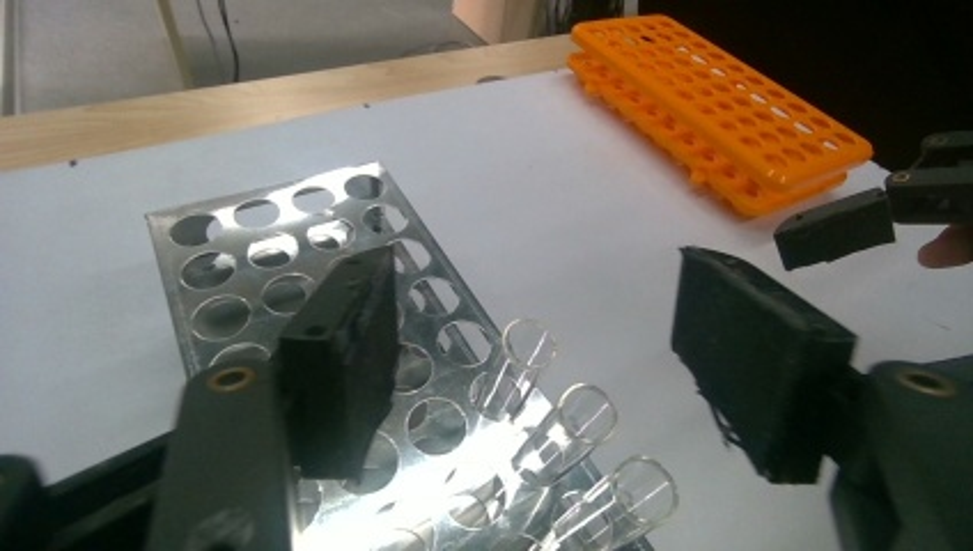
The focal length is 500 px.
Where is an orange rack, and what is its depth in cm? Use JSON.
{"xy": [765, 150], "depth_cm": 35.1}
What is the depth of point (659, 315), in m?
0.299
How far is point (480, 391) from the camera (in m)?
0.167
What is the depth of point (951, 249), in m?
0.187
